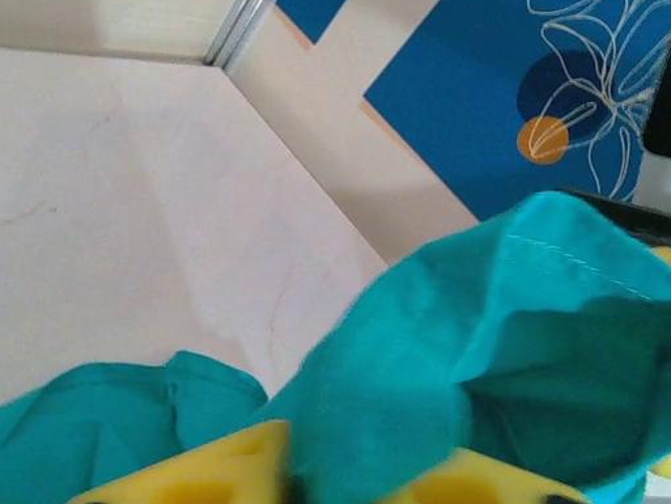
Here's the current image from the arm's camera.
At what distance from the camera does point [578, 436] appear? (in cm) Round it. 11
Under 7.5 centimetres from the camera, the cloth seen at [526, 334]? nope
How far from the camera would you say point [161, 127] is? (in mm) 630
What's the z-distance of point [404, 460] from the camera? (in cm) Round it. 7
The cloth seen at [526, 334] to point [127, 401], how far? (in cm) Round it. 34
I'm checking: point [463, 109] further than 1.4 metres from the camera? nope
